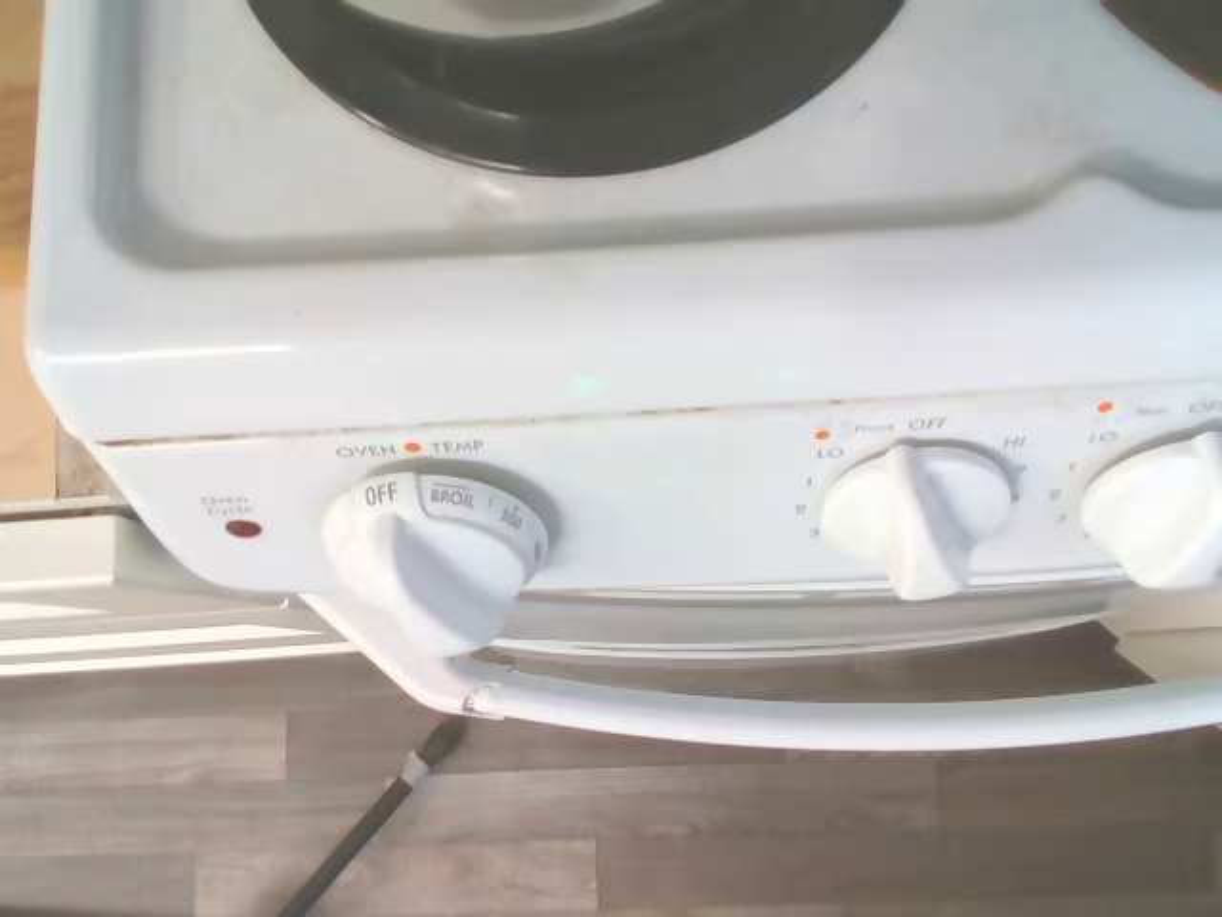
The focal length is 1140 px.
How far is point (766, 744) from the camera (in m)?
0.391
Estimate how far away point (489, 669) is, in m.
0.405
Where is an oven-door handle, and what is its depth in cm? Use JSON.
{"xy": [823, 711], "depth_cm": 39.7}
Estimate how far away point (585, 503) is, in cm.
31.7
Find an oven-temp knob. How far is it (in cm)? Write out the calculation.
Pixel: (430, 554)
Opposite edges: (360, 485), (512, 606)
Apparent span = √((512 - 360)² + (606 - 485)²) = 194 px
Physical span ≈ 5.4 cm
Distance = focal length × physical span / apparent span = 1140 × 5.4 / 194 = 31.7 cm
